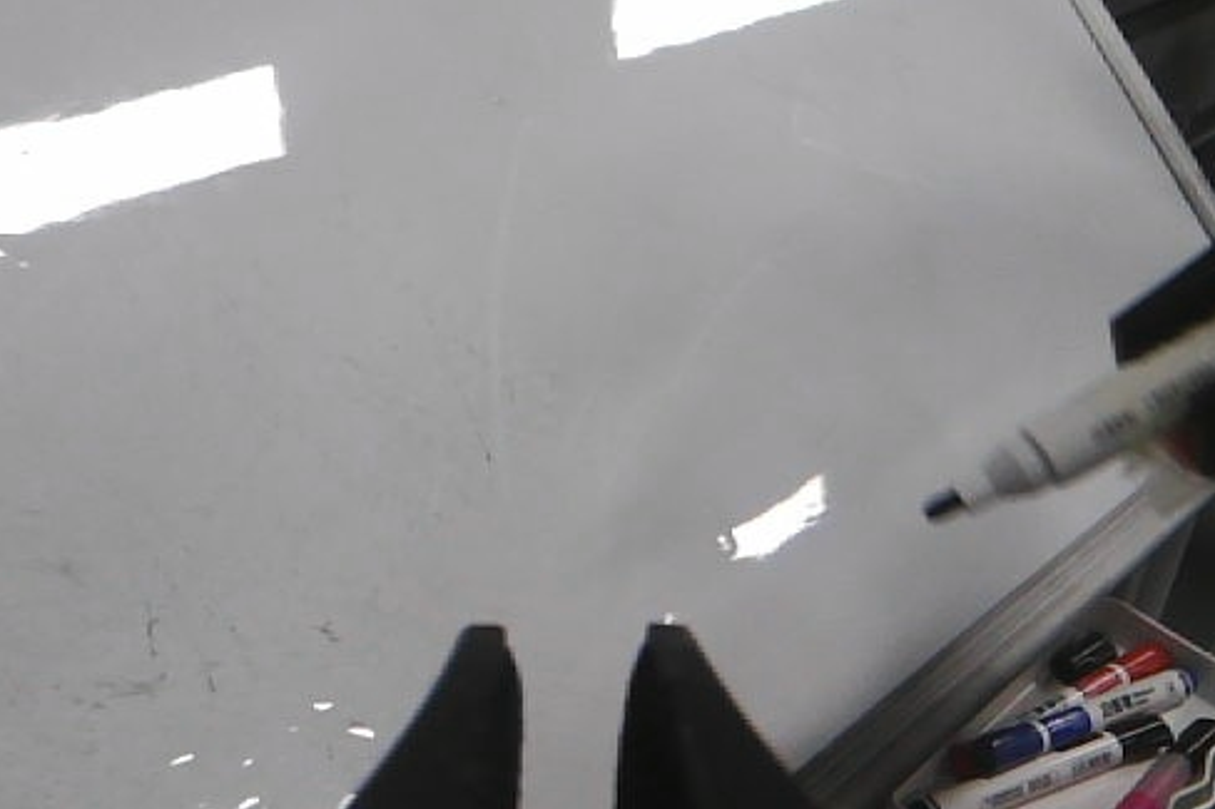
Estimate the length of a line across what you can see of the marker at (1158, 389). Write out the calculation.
Physical span ≈ 1.3 cm
Edges: (1142, 359), (1176, 420)
Span in pixels = √((1176 - 1142)² + (420 - 359)²) = 70 px
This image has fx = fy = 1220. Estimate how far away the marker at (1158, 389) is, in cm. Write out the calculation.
Distance = focal length × physical span / span in pixels = 1220 × 1.3 / 70 = 22.7 cm
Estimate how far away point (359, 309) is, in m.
0.293
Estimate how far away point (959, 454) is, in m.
0.403
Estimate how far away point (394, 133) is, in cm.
31.5
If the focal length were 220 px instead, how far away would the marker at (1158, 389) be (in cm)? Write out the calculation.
Distance = focal length × physical span / span in pixels = 220 × 1.3 / 70 = 4.1 cm
